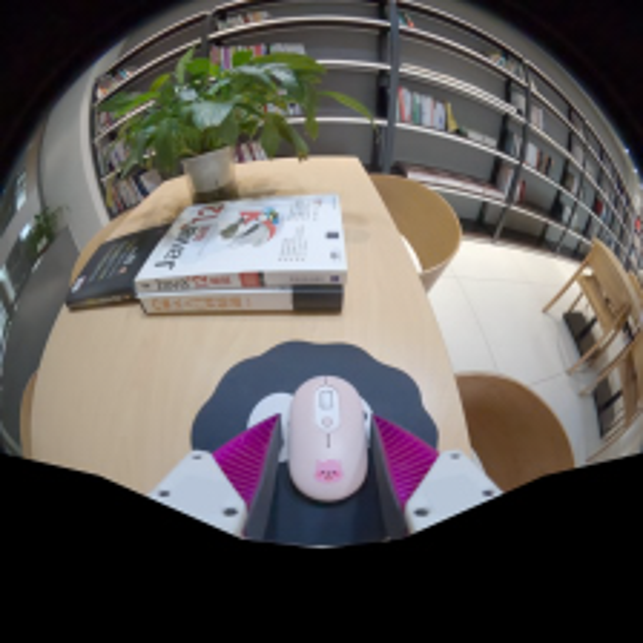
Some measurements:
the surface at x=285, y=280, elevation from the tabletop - 4.1 cm
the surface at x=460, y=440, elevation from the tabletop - 0.0 cm
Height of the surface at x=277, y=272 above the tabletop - 5.0 cm
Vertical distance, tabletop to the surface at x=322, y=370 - 0.0 cm
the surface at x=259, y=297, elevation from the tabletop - 2.2 cm
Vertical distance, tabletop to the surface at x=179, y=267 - 5.2 cm
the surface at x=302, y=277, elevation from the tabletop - 4.3 cm
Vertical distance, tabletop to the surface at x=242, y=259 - 5.2 cm
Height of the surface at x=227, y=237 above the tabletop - 5.2 cm
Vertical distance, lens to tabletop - 21.8 cm
